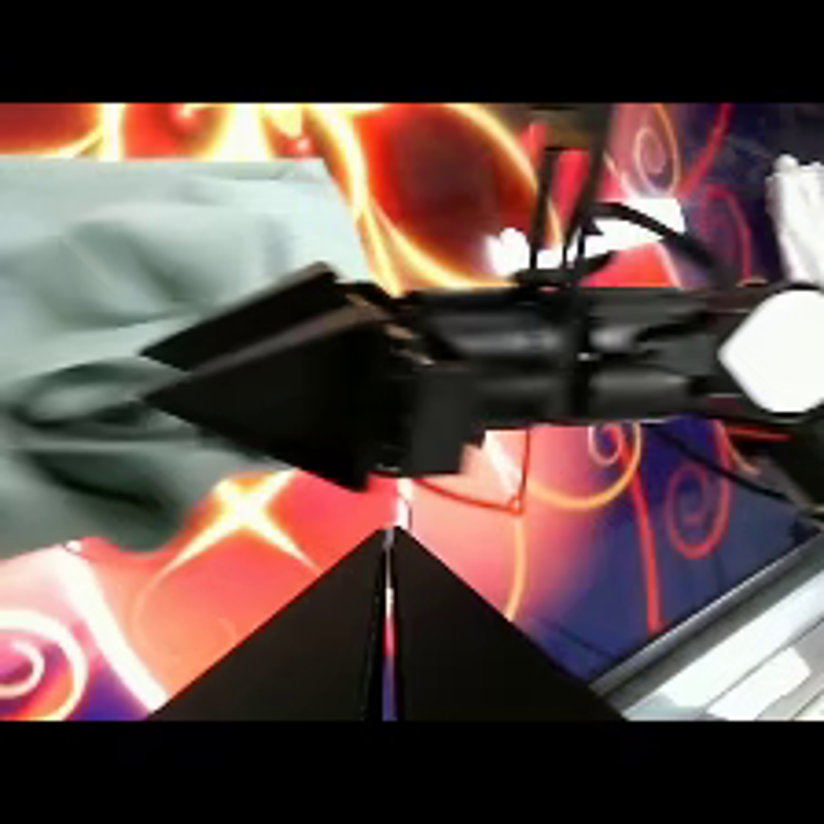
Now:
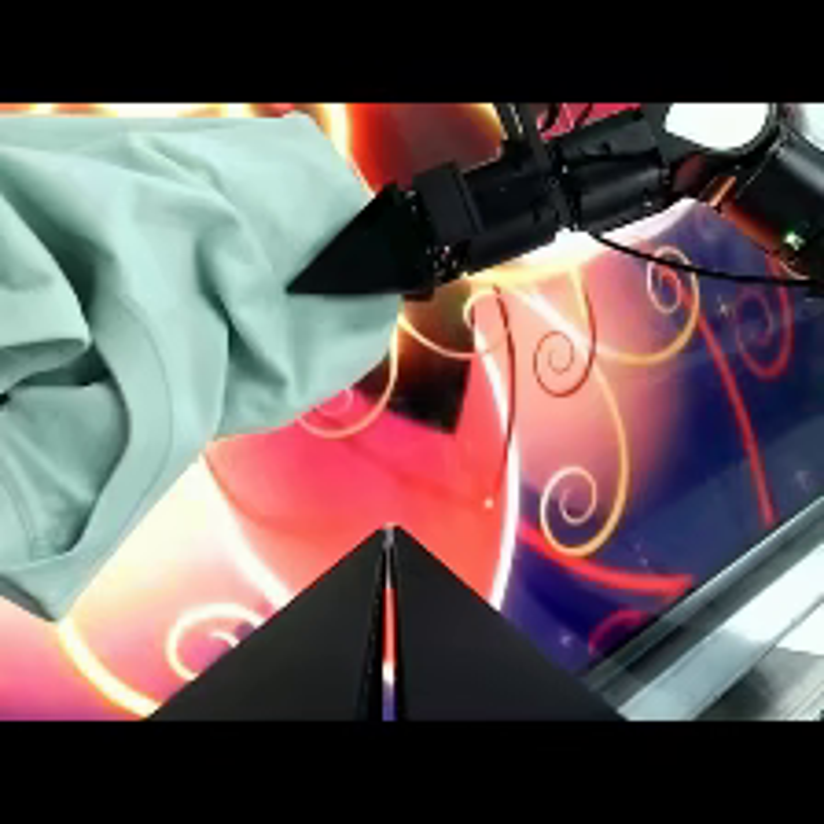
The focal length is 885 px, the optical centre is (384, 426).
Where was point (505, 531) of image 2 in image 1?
hidden
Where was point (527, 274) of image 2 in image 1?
hidden
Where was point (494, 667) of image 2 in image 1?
on the gripper
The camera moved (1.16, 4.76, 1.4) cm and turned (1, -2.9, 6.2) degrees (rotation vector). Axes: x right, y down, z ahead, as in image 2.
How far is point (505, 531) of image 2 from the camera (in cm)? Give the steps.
Match in image 1: hidden, so can't triangulate
Estimated depth ≈ 58.4 cm
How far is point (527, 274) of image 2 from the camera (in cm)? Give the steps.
Match in image 1: hidden, so can't triangulate
Estimated depth ≈ 63.0 cm
